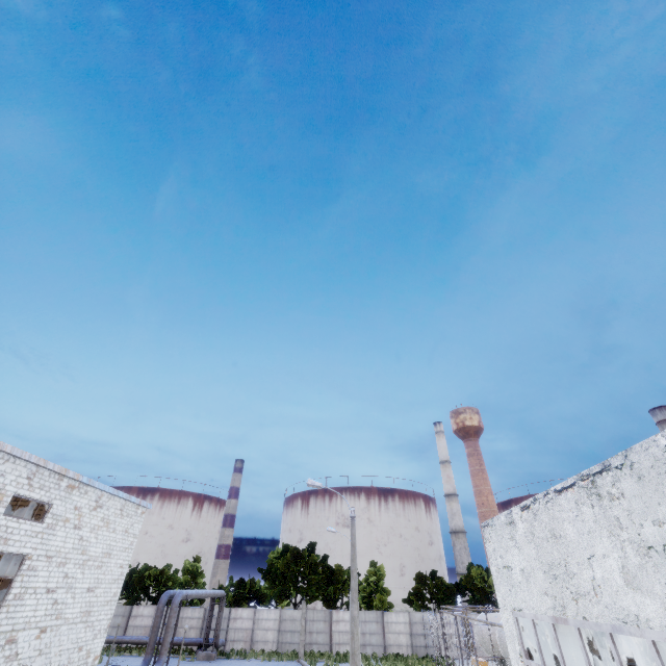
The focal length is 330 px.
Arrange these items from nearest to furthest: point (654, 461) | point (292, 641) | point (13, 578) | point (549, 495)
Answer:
point (654, 461)
point (549, 495)
point (13, 578)
point (292, 641)

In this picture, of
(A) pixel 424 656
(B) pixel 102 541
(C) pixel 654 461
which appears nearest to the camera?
(C) pixel 654 461

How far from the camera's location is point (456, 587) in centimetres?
4306

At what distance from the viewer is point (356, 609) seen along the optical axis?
14344 millimetres

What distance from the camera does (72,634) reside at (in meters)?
21.2

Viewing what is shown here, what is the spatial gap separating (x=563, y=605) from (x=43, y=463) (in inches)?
984

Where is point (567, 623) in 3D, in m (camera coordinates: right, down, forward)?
(6.06, 7.51, 8.59)

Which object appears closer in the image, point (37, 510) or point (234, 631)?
point (37, 510)

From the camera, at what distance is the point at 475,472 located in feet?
251

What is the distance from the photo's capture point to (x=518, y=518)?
11.0 m

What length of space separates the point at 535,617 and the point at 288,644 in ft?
124

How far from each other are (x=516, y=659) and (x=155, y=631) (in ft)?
85.2

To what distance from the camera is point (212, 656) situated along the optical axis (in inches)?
1258

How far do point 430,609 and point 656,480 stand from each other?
155ft

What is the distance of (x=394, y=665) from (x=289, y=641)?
12.6 metres

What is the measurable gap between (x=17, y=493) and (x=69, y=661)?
1245 cm

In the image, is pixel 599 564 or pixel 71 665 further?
pixel 71 665

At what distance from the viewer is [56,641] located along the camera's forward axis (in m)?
20.1

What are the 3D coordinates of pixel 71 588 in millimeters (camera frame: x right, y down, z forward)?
(-16689, 16291, 21234)

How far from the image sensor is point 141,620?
38062 millimetres

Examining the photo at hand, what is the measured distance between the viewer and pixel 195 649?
3634 centimetres

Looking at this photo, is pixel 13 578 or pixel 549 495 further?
pixel 13 578

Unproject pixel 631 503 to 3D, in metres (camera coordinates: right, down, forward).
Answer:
(5.85, 3.34, 6.54)
